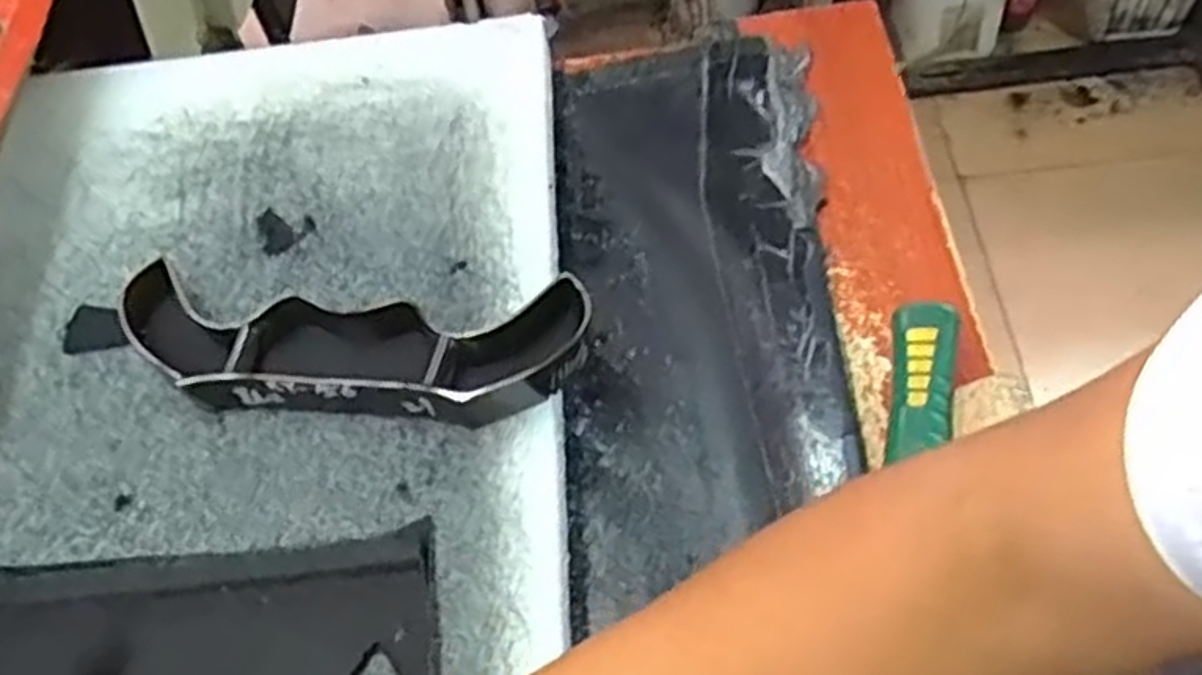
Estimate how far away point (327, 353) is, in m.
0.511
